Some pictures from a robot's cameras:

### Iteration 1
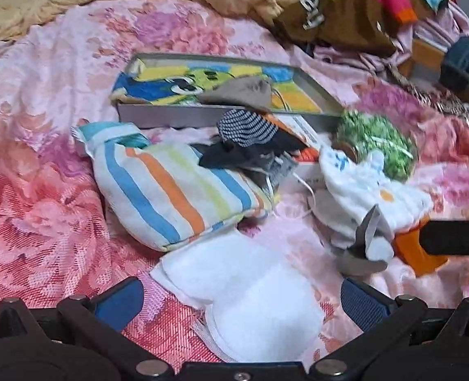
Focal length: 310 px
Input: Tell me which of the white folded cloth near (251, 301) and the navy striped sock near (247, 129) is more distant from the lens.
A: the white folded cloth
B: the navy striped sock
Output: B: the navy striped sock
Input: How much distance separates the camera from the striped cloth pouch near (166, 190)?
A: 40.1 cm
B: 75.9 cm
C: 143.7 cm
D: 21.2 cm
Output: D: 21.2 cm
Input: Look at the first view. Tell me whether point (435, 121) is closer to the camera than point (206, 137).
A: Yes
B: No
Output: B: No

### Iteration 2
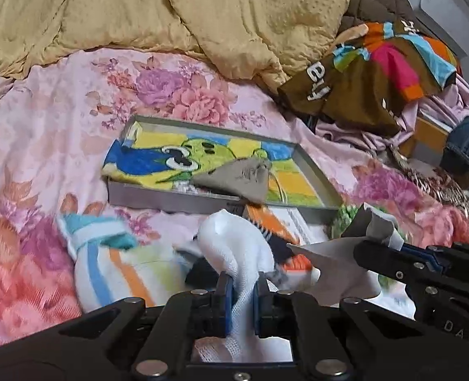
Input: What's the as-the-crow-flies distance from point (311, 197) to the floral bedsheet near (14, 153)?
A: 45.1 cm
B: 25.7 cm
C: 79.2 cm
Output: A: 45.1 cm
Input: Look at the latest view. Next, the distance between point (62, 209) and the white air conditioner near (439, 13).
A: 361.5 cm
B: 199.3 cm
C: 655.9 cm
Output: B: 199.3 cm
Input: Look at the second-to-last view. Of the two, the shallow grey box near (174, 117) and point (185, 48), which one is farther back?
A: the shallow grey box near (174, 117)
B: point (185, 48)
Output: B: point (185, 48)
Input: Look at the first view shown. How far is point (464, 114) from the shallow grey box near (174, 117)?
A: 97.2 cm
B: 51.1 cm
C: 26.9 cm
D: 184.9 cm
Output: B: 51.1 cm
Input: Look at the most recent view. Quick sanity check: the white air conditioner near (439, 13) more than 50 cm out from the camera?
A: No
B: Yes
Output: B: Yes
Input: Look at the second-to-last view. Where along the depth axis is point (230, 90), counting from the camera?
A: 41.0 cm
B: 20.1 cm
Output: A: 41.0 cm
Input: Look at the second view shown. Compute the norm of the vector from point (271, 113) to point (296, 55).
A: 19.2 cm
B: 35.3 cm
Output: A: 19.2 cm
